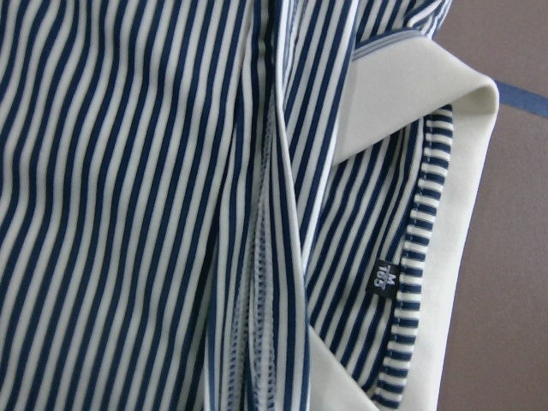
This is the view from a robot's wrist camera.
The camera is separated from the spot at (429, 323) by 0.16 m.
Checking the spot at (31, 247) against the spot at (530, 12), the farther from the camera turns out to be the spot at (530, 12).
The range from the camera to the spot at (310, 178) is 0.15 m.
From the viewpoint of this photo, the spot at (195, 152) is 0.15 m away.
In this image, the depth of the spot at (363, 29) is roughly 0.17 m.
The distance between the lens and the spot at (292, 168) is 0.15 m.
